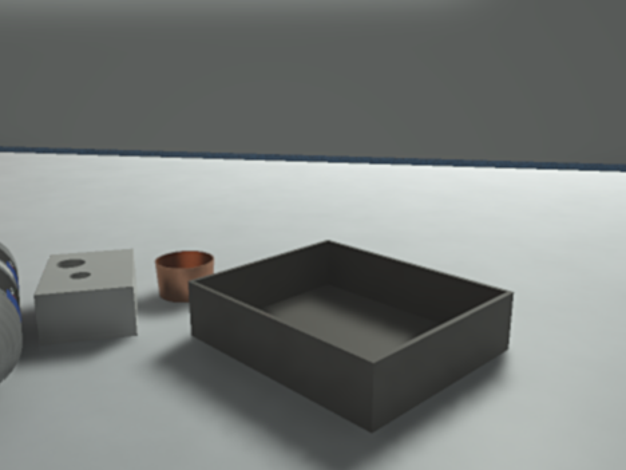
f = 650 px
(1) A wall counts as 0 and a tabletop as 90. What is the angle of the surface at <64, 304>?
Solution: 0°
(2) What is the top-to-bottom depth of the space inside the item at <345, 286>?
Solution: 3.3 centimetres
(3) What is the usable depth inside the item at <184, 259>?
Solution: 1.9 centimetres
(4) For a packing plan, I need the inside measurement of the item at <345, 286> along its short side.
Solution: 11.5 centimetres
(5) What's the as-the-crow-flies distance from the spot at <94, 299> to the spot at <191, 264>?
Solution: 10.5 centimetres
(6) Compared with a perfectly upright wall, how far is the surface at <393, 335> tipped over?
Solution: 90°
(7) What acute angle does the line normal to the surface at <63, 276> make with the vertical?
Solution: 1°
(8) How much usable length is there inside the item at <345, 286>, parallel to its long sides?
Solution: 13.7 centimetres
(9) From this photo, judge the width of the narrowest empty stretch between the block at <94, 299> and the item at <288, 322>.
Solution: 3.3 centimetres
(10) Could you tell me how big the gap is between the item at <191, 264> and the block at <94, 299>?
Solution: 1.4 centimetres
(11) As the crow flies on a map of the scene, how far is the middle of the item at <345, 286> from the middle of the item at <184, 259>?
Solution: 13.3 centimetres
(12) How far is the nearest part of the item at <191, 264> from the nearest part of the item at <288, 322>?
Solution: 4.0 centimetres
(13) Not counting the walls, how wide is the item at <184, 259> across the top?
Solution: 3.9 centimetres
